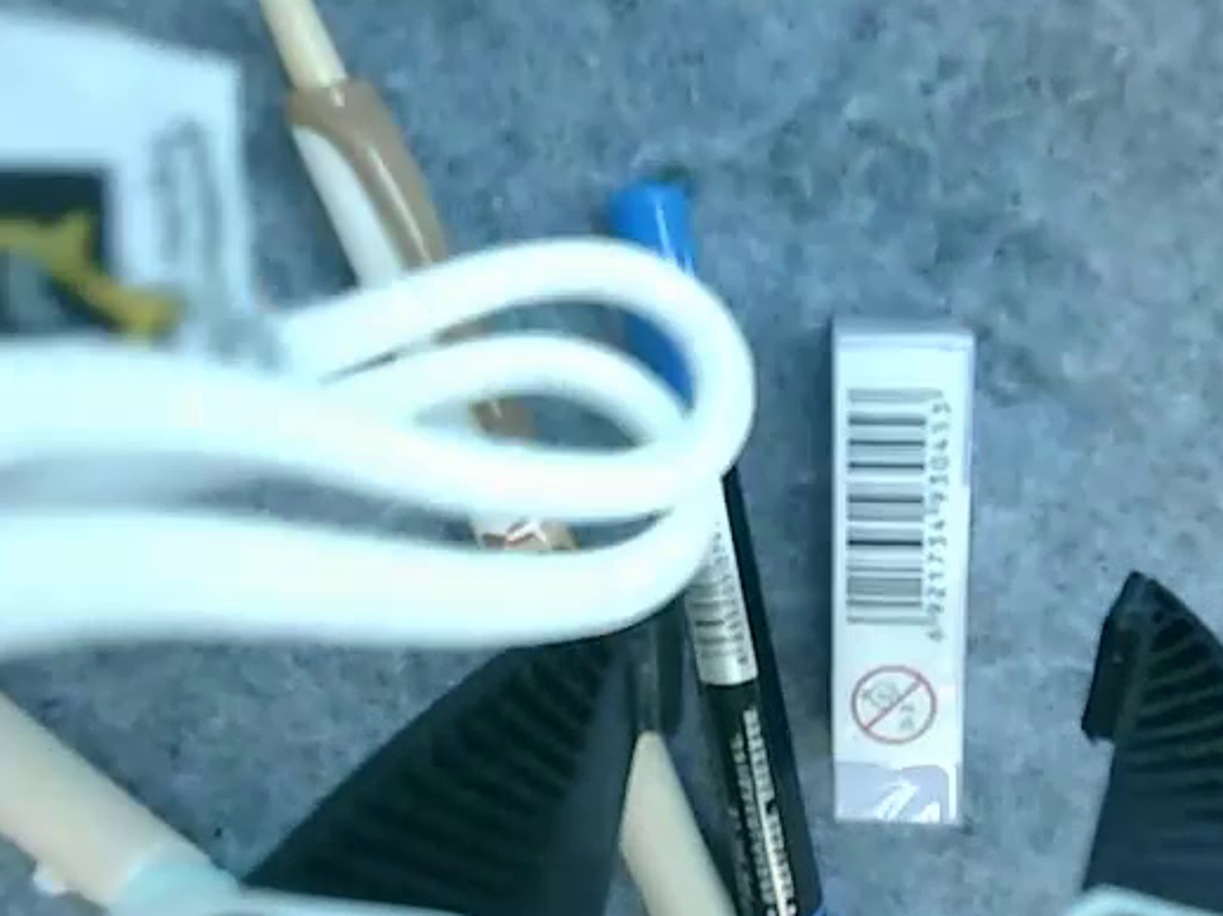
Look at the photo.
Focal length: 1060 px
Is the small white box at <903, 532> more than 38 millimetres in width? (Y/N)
N
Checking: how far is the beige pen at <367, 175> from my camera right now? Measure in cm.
Maybe 12 centimetres.
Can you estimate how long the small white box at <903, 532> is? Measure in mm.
Probably 62 millimetres.
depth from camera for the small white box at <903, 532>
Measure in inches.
About 5 inches.
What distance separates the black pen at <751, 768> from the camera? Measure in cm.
14 centimetres from the camera.
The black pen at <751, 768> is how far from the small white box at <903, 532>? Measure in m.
They're about 0.04 metres apart.
